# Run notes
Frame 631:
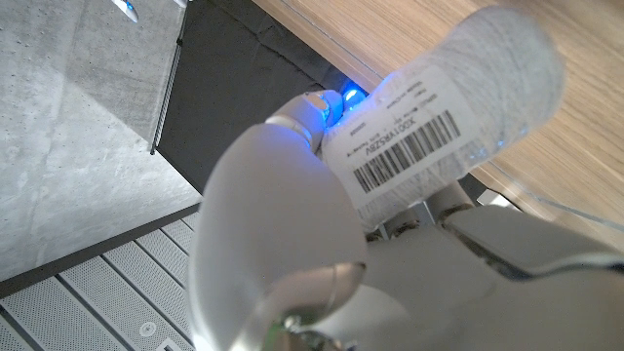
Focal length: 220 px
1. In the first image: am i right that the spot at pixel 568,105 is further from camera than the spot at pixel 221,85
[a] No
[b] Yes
a
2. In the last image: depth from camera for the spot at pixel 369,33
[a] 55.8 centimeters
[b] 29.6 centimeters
b
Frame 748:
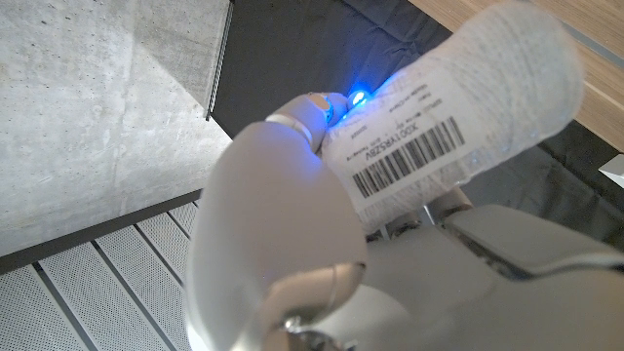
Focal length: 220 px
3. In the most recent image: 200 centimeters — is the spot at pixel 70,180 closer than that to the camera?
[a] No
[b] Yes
b
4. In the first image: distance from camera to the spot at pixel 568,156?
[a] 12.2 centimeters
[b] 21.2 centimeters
b
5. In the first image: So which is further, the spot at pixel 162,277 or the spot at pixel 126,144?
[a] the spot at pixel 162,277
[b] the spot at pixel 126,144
a
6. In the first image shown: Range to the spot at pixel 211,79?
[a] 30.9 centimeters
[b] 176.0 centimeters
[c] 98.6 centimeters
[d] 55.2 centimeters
c
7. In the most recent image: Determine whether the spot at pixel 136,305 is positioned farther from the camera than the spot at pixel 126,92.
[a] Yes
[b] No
a
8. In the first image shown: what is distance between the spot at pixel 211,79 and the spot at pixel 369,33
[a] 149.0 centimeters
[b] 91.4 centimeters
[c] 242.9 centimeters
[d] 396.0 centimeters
b
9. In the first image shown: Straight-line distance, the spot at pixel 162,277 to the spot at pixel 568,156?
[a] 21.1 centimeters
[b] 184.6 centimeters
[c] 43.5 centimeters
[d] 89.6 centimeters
b
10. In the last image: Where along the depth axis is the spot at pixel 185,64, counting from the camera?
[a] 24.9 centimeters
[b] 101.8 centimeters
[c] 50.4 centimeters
b
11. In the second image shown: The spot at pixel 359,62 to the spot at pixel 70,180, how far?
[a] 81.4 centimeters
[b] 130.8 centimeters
b
